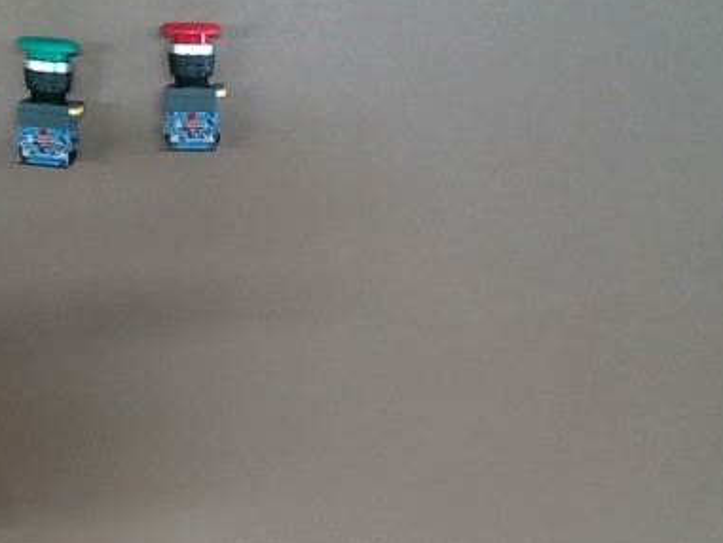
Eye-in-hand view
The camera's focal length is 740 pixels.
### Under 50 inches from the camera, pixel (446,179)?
yep

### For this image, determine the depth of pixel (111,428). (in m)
0.548 meters

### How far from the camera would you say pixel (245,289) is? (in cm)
53.5 centimeters

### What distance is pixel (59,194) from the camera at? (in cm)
49.4 centimeters

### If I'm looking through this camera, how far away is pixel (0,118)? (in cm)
47.4 centimeters

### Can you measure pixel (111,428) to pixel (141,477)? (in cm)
5.0 centimeters

